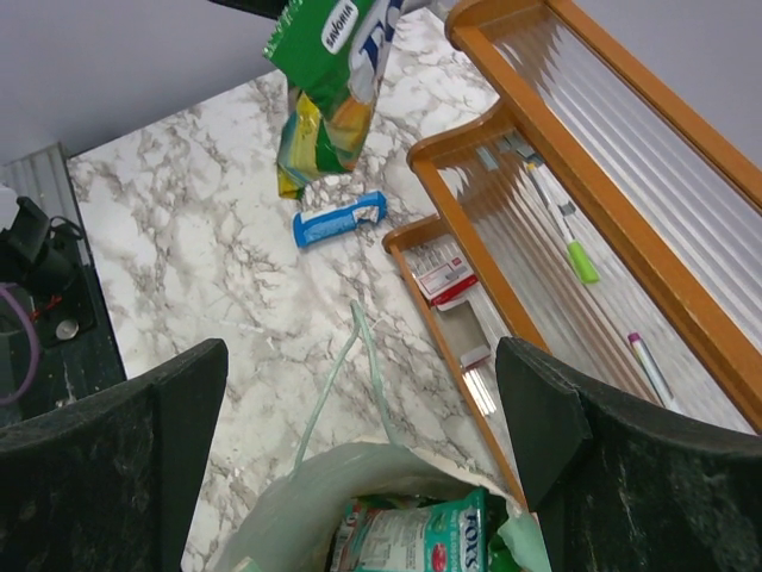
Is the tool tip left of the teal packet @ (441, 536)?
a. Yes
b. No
a. Yes
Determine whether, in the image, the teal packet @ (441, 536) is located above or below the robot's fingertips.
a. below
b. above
a. below
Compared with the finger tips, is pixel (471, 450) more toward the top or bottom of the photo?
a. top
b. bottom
b. bottom
